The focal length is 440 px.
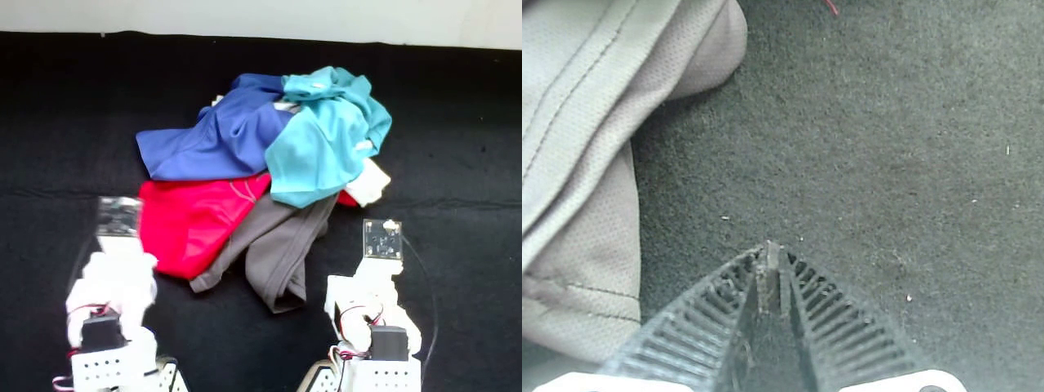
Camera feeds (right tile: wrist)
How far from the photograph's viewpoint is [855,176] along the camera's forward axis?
0.483 ft

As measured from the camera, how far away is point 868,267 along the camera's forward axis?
5.68 inches

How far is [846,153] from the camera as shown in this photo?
14.9cm

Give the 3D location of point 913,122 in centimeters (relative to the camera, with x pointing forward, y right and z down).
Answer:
(14.7, 4.4, -2.5)

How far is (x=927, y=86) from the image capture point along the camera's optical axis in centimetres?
14.8

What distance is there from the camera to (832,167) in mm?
149

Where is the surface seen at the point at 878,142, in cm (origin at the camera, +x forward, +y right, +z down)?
(14.8, 3.2, -1.8)

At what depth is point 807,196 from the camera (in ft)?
0.49

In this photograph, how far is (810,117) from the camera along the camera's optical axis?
0.15 meters

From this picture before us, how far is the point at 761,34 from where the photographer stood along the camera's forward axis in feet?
0.52

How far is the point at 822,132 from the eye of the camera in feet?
0.49
